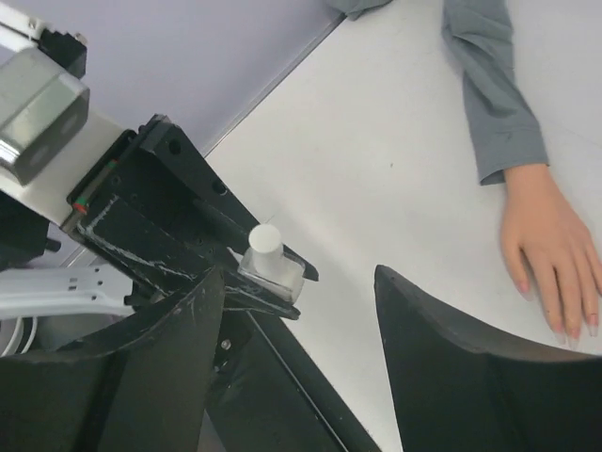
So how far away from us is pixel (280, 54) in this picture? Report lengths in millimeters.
Roughly 747 mm.
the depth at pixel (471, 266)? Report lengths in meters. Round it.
Roughly 0.45 m.
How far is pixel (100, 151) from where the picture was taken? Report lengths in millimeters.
Roughly 180 mm.
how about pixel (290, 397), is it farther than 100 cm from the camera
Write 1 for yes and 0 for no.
0
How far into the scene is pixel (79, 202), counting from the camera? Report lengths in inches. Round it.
Roughly 7 in.
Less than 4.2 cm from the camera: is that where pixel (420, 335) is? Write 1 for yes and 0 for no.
0
